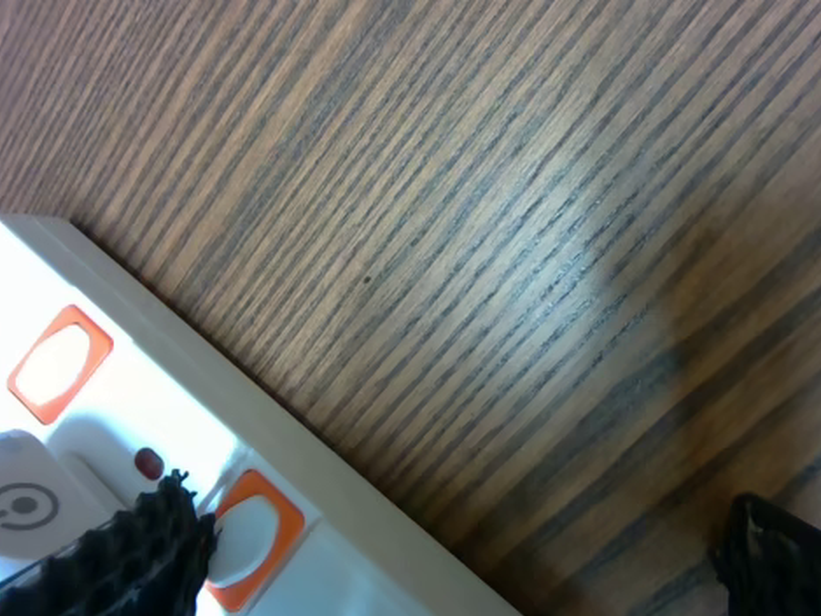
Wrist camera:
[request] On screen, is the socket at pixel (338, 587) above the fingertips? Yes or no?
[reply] No.
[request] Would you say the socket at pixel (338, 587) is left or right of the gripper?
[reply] With respect to the fingers, the socket at pixel (338, 587) is located on the left.
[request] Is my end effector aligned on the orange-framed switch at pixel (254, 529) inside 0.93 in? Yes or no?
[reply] no
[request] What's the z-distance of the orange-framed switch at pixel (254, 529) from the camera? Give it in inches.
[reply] From the look of it, the orange-framed switch at pixel (254, 529) is 4.1 in from the camera.
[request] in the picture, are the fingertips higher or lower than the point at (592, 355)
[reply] The fingertips are lower in the picture.
